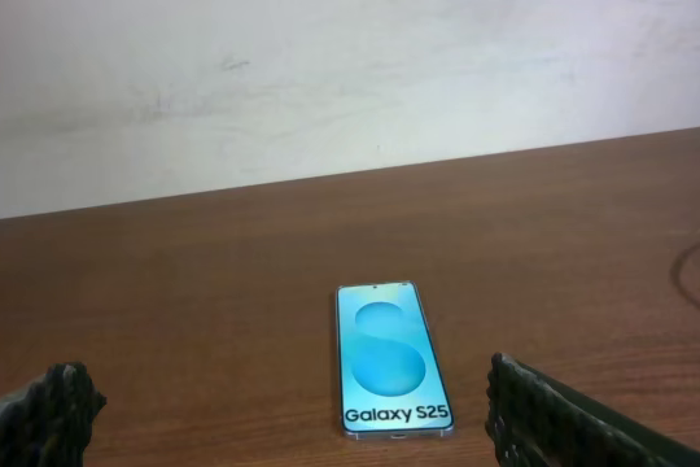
finger-to-phone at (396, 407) gap (cm): 20.3
